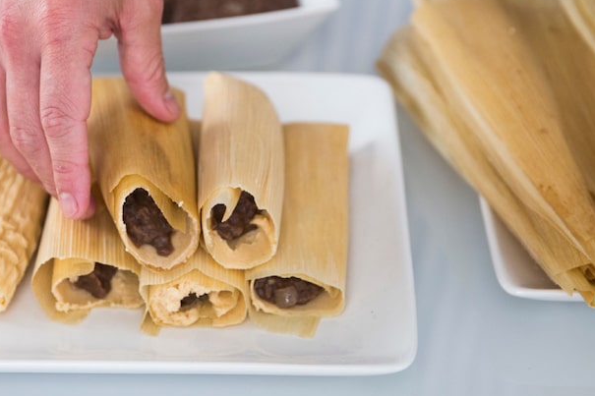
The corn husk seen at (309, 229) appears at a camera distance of 68.8cm.
